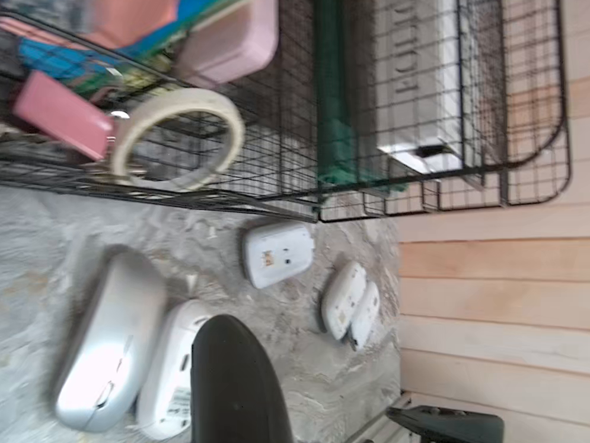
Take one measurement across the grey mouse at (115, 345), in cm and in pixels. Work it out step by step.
Physical span ≈ 5.3 cm
Edges: (79, 329), (151, 361)
Apparent span = √((151 − 79)² + (361 − 329)²) = 79 px
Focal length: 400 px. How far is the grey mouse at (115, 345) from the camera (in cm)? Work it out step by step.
Distance from the camera = focal length × physical span / apparent span = 400 × 5.3 / 79 = 26.8 cm
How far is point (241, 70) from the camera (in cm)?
28.7
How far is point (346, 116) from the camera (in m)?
0.294
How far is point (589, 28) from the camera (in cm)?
62.6
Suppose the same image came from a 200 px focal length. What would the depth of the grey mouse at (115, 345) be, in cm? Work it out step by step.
Distance from the camera = focal length × physical span / apparent span = 200 × 5.3 / 79 = 13.4 cm
